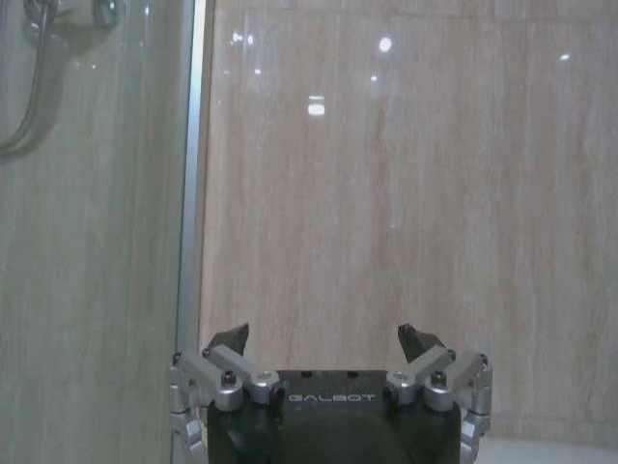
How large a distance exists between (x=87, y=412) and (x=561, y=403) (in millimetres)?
796

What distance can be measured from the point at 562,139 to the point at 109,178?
0.838 meters

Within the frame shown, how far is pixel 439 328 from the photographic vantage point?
0.571 meters

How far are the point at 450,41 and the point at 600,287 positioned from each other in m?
0.448

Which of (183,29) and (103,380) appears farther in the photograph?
(183,29)

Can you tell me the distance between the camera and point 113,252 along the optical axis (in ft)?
1.727

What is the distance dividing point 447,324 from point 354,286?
17.7 cm

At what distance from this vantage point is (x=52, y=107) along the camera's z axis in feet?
1.980

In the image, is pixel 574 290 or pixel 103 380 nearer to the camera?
pixel 103 380

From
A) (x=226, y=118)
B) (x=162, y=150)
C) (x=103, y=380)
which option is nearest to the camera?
(x=103, y=380)

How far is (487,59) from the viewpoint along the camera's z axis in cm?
62.3

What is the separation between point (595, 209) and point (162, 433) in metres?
0.839

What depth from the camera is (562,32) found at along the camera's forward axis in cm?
61.9

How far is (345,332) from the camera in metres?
0.581

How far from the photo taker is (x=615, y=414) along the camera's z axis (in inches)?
21.17

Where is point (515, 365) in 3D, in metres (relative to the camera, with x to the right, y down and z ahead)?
(0.372, 0.174, 0.557)

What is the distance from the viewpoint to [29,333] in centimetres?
57.7

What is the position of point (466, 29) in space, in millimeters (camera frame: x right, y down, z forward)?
(323, -319, 631)

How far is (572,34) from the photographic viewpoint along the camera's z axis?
61.7 cm

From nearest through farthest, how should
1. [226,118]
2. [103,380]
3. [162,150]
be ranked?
[103,380] → [162,150] → [226,118]

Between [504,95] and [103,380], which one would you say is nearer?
[103,380]

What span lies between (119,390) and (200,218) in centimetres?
25.0

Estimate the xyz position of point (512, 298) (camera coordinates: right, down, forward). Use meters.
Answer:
(0.375, 0.084, 0.570)
